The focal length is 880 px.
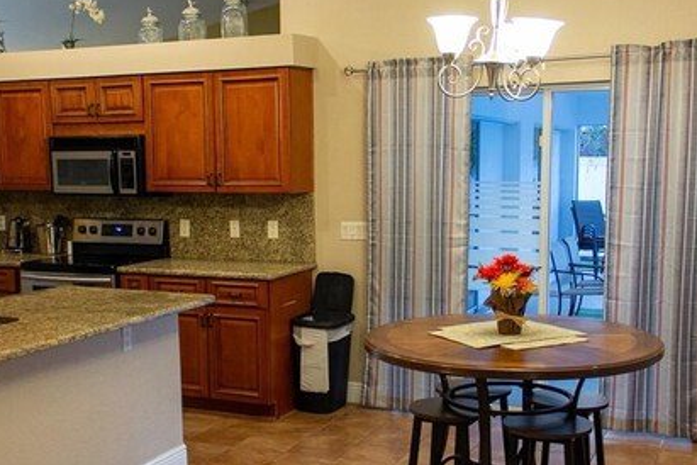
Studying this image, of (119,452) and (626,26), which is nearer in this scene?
(119,452)

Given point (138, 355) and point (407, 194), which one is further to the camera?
point (407, 194)

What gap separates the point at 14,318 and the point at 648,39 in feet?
11.3

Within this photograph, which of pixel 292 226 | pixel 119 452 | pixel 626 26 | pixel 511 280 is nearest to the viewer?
pixel 511 280

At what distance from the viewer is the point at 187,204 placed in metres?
5.91

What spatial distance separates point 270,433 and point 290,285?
90 centimetres

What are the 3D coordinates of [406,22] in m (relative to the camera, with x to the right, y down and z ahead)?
(0.34, -1.23, 5.24)

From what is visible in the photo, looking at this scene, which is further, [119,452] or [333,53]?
[333,53]

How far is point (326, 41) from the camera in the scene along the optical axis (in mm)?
5437

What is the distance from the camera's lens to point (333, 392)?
5299 millimetres

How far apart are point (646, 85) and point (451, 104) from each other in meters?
1.06

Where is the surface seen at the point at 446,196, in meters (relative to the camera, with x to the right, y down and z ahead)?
(0.57, -0.21, 5.19)

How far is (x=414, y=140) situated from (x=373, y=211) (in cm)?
50

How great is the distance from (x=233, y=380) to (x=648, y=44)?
9.74ft

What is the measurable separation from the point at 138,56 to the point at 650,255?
328cm

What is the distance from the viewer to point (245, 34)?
221 inches

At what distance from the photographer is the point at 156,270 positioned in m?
5.37

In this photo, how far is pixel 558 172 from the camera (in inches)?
204

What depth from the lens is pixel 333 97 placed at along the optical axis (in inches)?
215

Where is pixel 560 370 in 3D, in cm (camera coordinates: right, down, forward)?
(66, 43, 278)

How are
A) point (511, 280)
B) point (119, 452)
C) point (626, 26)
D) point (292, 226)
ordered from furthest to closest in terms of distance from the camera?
point (292, 226) > point (626, 26) > point (119, 452) > point (511, 280)

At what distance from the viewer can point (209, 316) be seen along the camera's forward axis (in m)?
5.23

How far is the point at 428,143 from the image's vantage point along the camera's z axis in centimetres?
519
